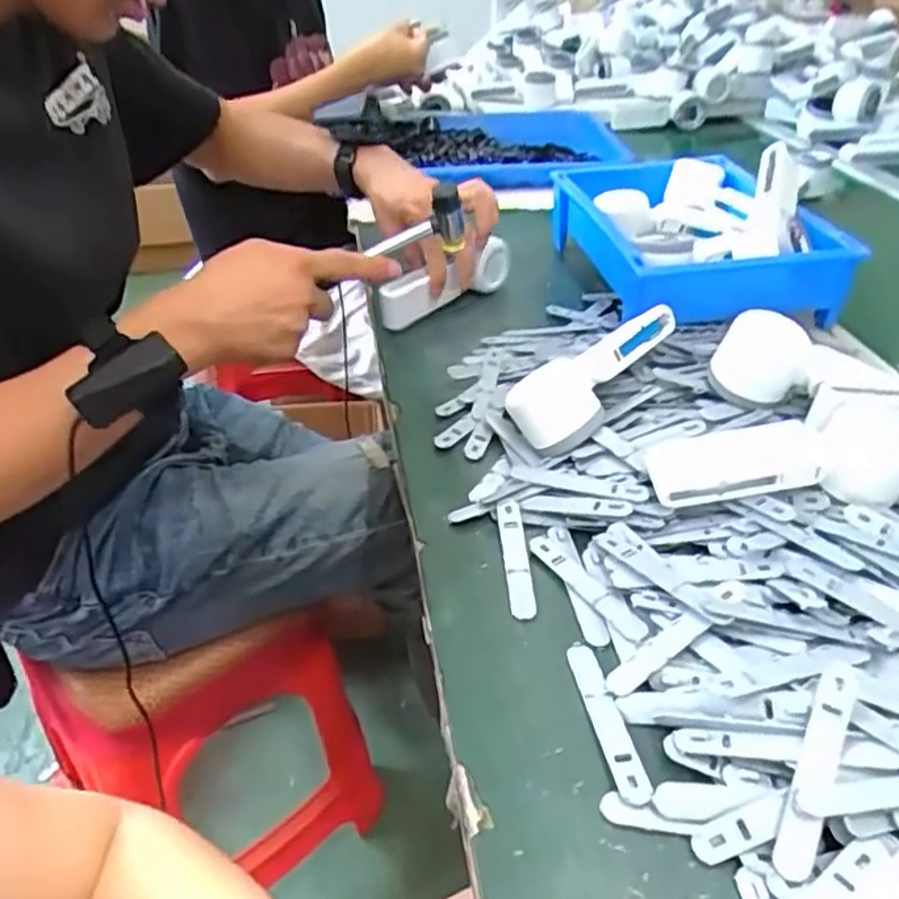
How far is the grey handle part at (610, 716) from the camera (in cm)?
37.0
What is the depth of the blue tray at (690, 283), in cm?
80.6
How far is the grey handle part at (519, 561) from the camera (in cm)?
46.8
